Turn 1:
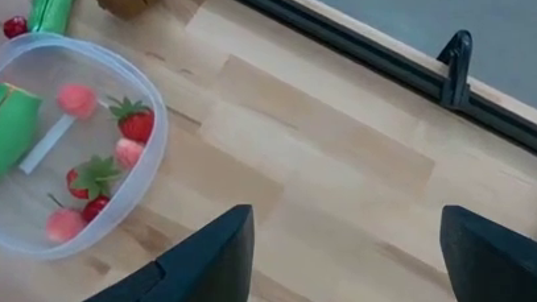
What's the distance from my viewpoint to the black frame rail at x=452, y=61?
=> Roughly 380 millimeters.
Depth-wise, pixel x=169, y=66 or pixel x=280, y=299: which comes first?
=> Pixel x=280, y=299.
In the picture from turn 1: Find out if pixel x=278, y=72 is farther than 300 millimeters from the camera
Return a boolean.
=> True
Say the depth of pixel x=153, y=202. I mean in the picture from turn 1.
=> Roughly 390 millimeters.
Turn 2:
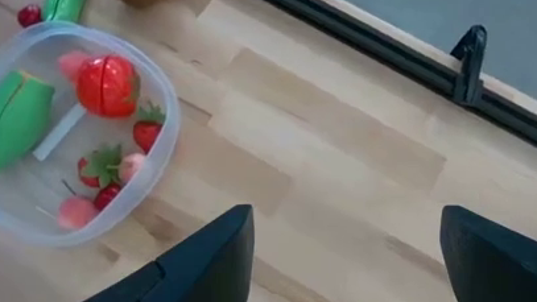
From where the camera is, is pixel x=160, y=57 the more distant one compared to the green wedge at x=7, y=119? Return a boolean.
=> True
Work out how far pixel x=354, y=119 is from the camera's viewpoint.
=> Roughly 393 millimeters.
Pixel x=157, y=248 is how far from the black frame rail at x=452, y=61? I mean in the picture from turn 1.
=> Roughly 312 millimeters.
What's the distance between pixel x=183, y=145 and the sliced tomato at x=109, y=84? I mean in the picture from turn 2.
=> Roughly 81 millimeters.
